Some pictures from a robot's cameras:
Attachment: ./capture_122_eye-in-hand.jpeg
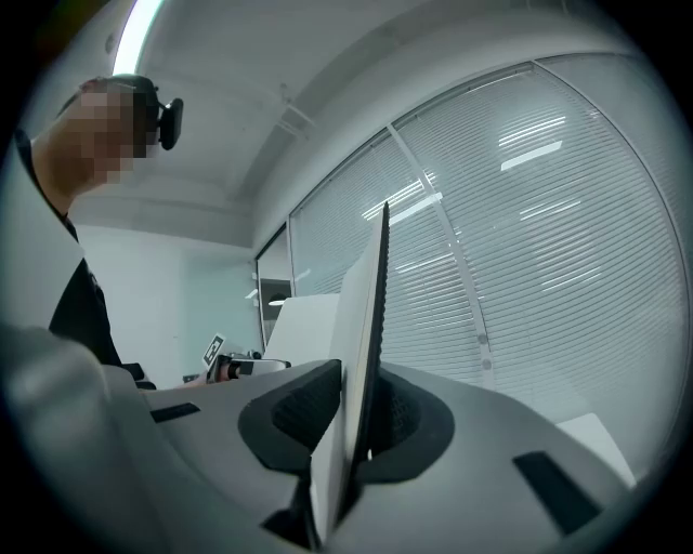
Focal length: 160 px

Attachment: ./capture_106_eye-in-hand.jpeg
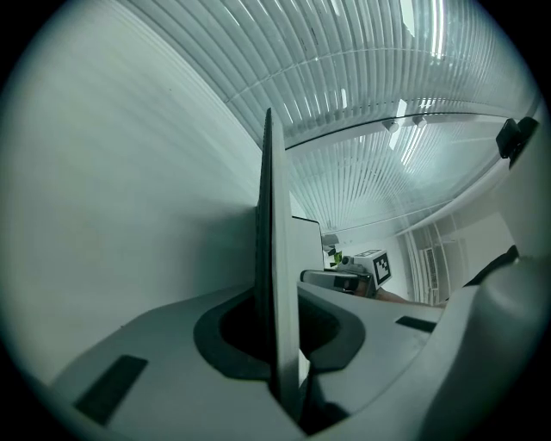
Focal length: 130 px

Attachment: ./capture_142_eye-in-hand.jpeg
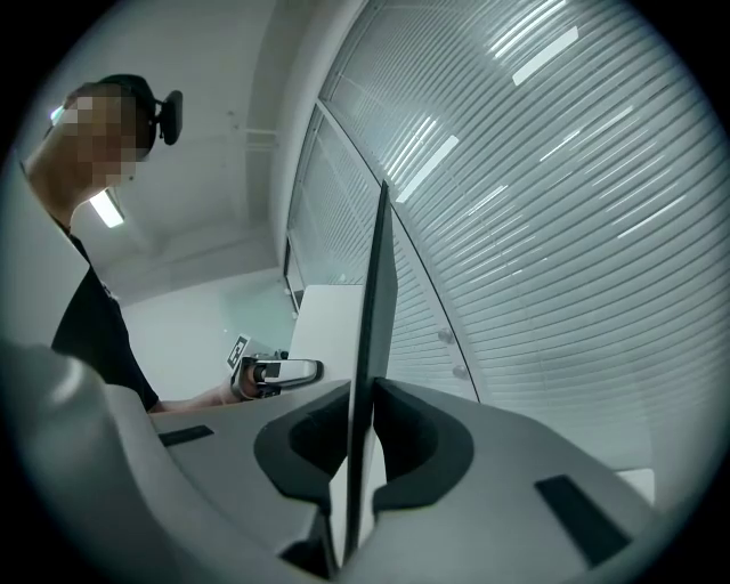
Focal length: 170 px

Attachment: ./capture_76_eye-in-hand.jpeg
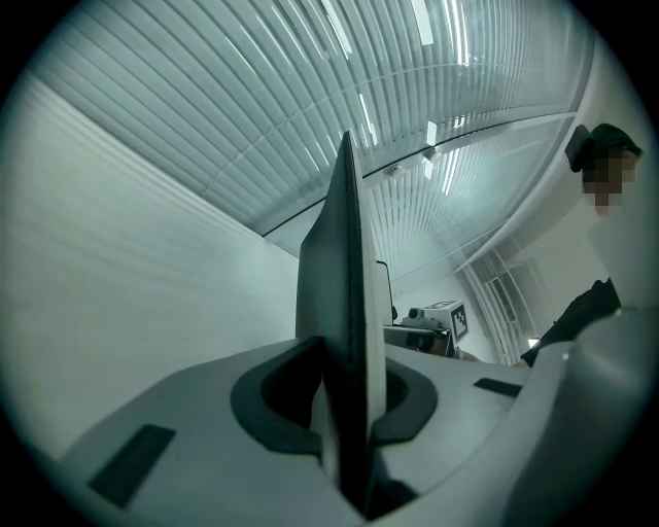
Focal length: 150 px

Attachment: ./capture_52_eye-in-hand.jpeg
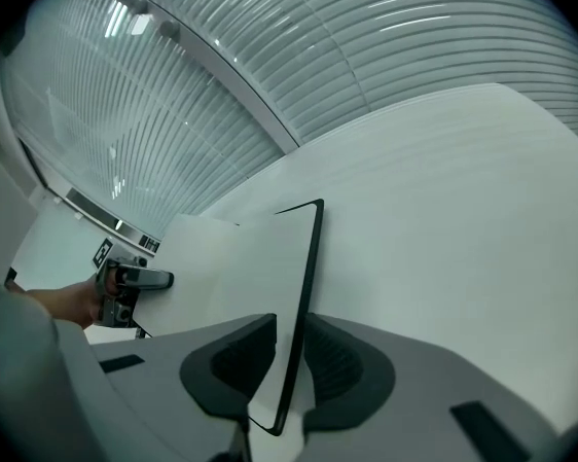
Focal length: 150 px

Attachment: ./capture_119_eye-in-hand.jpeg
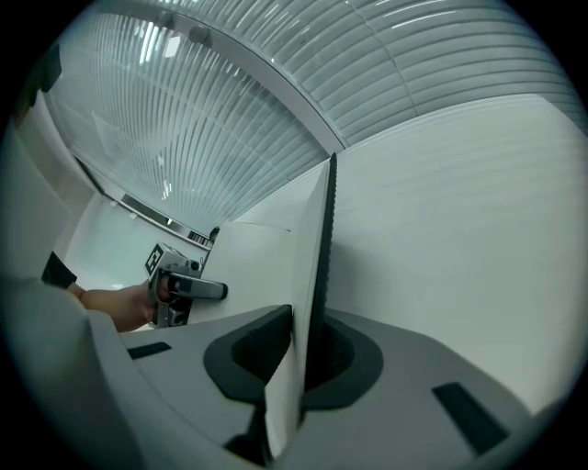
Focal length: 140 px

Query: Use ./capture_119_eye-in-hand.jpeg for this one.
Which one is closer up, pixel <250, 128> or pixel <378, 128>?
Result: pixel <378, 128>
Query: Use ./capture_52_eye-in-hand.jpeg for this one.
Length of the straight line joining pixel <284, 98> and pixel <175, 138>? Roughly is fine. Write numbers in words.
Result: thirty centimetres
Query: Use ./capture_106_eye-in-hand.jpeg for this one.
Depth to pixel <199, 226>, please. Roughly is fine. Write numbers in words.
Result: eleven centimetres
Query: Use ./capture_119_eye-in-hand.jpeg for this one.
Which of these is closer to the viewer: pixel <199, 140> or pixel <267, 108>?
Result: pixel <267, 108>
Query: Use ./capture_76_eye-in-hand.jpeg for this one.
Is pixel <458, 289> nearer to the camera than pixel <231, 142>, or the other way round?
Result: pixel <231, 142>
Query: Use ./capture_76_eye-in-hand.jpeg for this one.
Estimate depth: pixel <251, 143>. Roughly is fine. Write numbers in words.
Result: twenty centimetres
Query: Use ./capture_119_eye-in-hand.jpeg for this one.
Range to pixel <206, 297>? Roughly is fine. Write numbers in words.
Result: eighteen centimetres
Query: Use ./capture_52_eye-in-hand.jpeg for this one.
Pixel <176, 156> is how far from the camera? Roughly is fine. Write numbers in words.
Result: thirty-seven centimetres
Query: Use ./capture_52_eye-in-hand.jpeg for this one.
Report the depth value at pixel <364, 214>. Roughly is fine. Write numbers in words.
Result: thirteen centimetres
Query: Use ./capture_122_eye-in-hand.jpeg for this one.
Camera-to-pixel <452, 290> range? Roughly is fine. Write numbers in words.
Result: sixty-two centimetres
